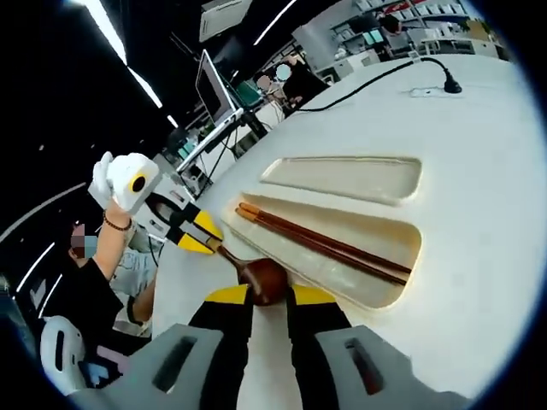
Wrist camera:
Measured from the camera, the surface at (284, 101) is 197.5 cm away.
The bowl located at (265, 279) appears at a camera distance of 12.4 cm.
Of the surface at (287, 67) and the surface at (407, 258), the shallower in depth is the surface at (407, 258).
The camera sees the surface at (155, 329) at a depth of 18.6 cm.
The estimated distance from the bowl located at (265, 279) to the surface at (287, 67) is 243.7 cm.
